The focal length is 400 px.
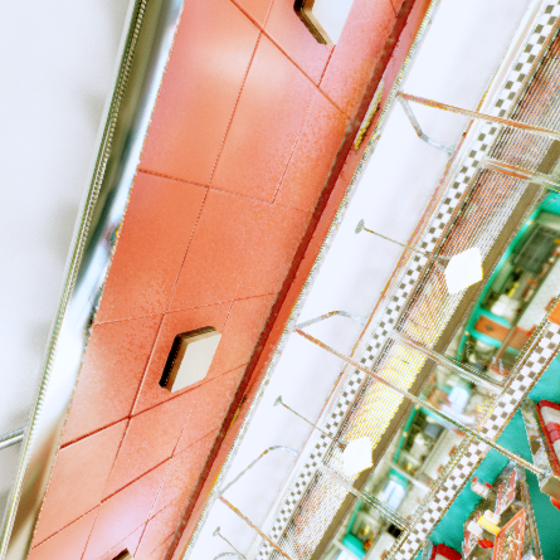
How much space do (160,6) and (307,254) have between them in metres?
2.15

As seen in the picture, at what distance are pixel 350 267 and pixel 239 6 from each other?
9.98 feet

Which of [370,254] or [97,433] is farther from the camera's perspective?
[370,254]

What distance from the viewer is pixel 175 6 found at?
3.49ft

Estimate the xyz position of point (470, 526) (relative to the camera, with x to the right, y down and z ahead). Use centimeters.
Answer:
(178, 234, 392)

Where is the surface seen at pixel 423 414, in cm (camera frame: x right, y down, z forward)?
(160, 154, 470)

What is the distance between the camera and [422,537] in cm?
473

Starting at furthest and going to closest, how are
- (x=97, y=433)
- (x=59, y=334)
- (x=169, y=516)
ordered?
(x=169, y=516) > (x=97, y=433) > (x=59, y=334)

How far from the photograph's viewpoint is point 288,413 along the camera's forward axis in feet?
16.5

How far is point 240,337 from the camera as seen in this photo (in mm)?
2992

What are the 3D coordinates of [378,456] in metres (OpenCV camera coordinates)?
(1.15, 2.11, 4.87)

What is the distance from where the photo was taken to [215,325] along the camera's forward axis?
255 cm

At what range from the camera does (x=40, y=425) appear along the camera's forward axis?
130 centimetres

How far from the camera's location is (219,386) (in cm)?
307

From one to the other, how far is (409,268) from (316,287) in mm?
1523

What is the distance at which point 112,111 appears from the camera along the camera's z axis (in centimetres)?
104

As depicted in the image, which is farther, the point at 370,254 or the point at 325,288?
the point at 370,254

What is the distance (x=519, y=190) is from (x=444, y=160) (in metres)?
0.75

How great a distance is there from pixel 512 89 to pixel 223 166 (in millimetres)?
3623

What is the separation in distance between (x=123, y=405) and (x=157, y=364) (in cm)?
28

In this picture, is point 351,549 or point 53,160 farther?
point 351,549

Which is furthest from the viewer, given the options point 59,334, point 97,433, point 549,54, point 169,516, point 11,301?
point 549,54

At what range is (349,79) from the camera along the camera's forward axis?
258cm
